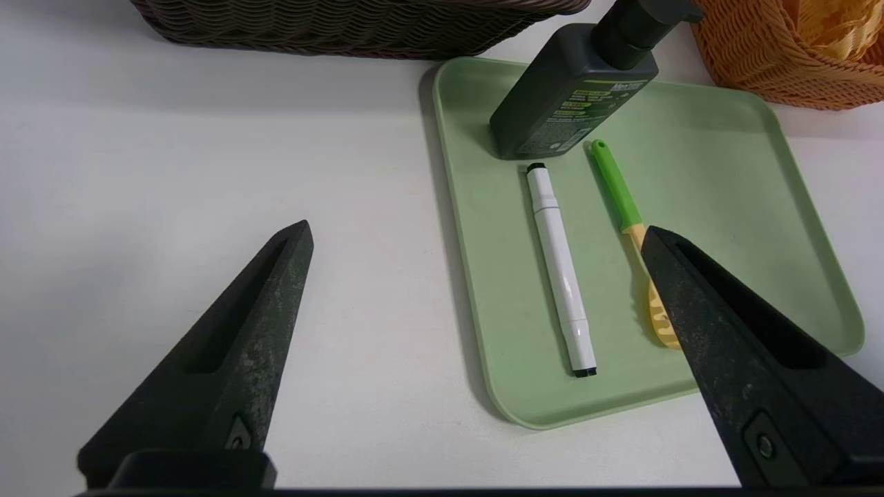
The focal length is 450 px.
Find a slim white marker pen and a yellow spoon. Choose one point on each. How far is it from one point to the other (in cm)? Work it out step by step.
Slim white marker pen: pixel (548, 215), depth: about 31.4 cm
Yellow spoon: pixel (633, 228), depth: about 34.0 cm
Gap across the image: about 7.2 cm
Depth gap = 34.0 - 31.4 = 2.6 cm
Distance = sqrt(gap across the image^2 + depth gap^2) = sqrt(7.2^2 + 2.6^2) = 7.7 cm
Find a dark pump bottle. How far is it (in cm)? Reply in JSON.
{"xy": [594, 66], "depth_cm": 24.5}
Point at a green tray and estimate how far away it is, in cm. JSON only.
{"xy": [695, 139], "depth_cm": 42.3}
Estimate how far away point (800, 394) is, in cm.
7.0
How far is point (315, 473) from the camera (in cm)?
23.0
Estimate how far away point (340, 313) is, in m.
0.260
